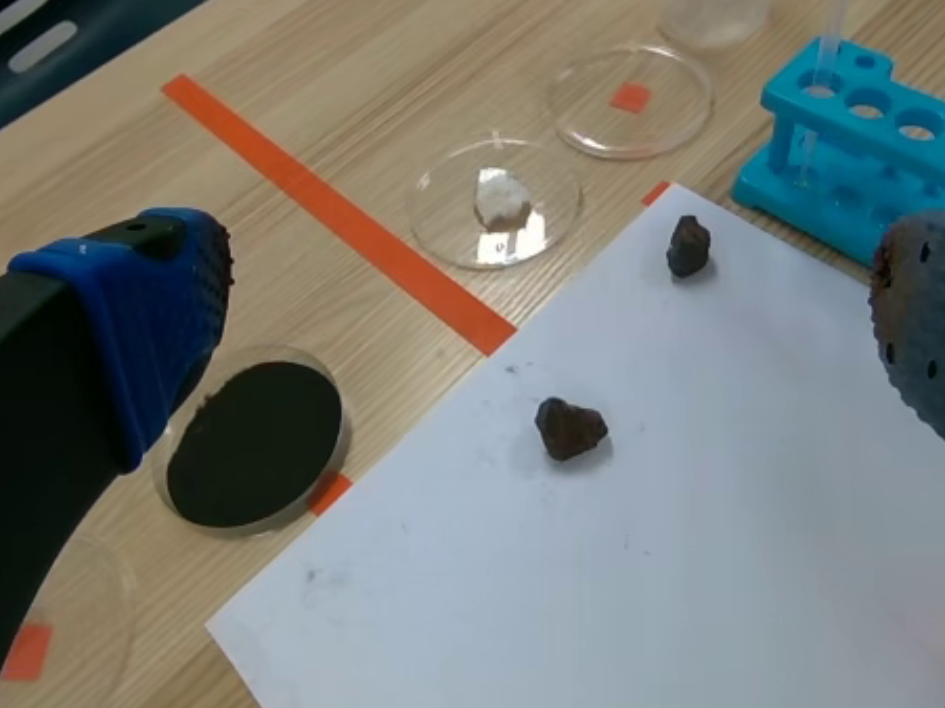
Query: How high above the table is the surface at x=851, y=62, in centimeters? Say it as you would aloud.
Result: seven centimetres
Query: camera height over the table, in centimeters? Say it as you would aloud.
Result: thirty-two centimetres
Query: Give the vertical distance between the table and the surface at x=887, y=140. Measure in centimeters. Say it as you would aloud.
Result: seven centimetres
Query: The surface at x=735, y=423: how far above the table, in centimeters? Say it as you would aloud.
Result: zero centimetres
